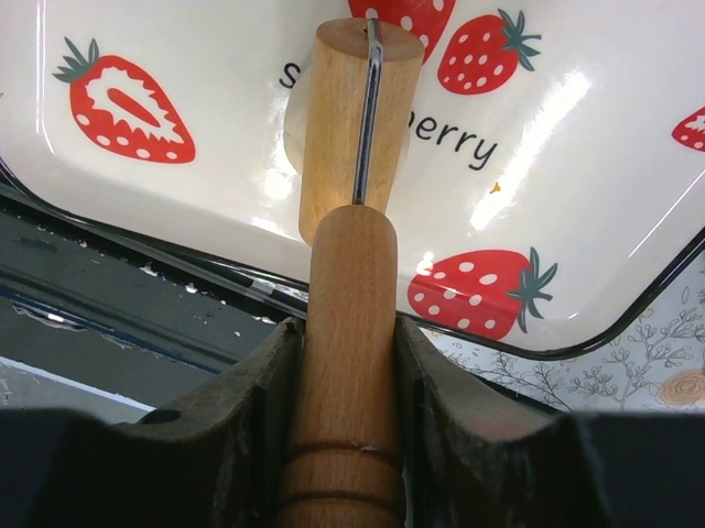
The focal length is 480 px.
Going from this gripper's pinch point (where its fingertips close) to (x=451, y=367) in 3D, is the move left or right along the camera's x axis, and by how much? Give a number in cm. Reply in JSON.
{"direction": "right", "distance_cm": 2.4}

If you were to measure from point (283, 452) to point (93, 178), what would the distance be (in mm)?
190

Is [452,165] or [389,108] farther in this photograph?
[452,165]

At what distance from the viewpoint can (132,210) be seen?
246 millimetres

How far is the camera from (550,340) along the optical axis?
30.1 centimetres

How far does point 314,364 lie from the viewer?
124mm

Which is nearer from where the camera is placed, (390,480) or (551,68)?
(390,480)

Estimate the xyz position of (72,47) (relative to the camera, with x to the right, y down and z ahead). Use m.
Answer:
(-0.121, -0.094, 0.204)

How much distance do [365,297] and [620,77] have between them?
0.169 metres

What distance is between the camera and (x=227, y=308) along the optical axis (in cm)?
29.5

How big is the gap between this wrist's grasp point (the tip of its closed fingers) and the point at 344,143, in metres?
0.073

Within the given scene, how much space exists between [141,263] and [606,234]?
10.40 inches

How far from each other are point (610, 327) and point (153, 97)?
28.2cm

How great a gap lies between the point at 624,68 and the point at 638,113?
0.080ft

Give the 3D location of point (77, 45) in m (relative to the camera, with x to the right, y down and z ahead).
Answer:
(-0.119, -0.094, 0.203)

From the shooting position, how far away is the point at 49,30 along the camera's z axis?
0.199 meters

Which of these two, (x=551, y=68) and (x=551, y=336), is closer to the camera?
(x=551, y=68)

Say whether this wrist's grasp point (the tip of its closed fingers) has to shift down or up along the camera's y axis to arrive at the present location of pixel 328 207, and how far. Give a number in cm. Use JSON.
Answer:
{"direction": "up", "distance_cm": 4.4}

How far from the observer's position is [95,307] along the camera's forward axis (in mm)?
293

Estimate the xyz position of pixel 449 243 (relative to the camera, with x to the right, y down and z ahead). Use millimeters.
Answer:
(54, -11, 267)

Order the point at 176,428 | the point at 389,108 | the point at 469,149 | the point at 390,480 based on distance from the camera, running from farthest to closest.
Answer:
1. the point at 469,149
2. the point at 389,108
3. the point at 390,480
4. the point at 176,428

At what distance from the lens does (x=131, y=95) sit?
216 millimetres

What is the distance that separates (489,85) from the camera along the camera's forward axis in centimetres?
21.6

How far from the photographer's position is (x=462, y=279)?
28.2cm

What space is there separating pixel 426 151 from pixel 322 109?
7.4 centimetres

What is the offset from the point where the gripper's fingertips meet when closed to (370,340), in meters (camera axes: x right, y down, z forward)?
(0.008, 0.000, -0.021)

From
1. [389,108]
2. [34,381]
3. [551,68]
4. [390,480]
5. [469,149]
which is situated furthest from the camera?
[34,381]
